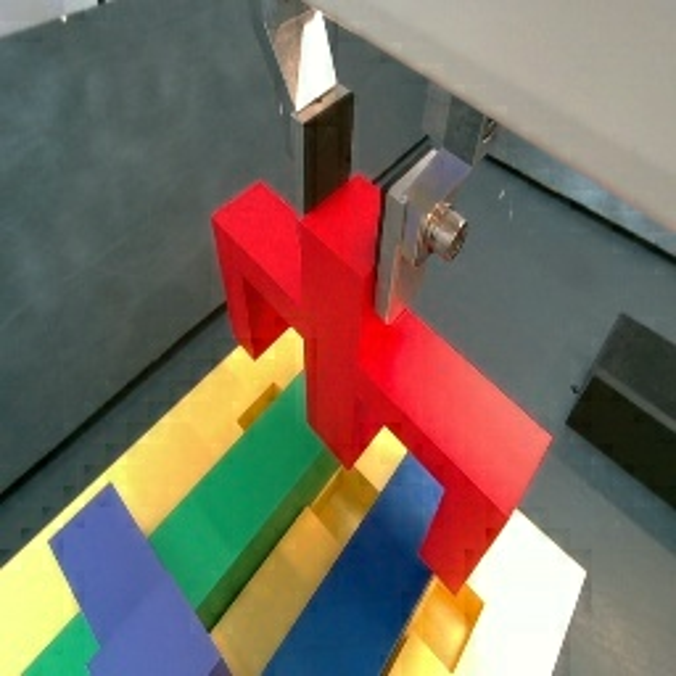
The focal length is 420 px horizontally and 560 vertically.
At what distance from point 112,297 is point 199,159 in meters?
0.120

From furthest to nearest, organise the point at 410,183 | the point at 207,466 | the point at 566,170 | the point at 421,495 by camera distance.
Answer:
the point at 566,170
the point at 207,466
the point at 421,495
the point at 410,183

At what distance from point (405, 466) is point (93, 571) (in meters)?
0.148

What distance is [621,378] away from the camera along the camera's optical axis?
34.5 centimetres

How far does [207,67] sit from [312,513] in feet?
1.048

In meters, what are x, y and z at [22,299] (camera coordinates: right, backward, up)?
(-0.221, -0.295, 0.022)

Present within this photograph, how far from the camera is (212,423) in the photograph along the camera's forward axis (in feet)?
0.851

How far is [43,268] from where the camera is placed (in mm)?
303

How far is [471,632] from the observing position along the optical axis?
0.207 metres

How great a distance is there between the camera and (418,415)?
0.143m

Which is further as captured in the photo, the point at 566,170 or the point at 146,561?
the point at 566,170

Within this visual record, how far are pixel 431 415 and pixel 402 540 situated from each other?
7.7cm

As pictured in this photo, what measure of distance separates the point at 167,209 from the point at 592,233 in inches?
17.72

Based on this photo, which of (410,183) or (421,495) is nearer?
(410,183)

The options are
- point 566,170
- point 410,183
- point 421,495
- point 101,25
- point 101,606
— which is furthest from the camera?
point 566,170

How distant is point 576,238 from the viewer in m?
0.458

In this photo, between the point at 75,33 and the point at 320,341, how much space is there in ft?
1.013

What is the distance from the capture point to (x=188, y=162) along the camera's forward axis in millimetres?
367

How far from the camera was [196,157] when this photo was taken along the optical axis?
1.221ft

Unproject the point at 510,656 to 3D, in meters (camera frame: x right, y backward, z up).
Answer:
(0.087, -0.197, -0.114)

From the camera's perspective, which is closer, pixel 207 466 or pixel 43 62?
pixel 207 466

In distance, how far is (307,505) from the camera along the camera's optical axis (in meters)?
0.239

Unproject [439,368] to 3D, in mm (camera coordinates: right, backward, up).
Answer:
(41, -154, -8)
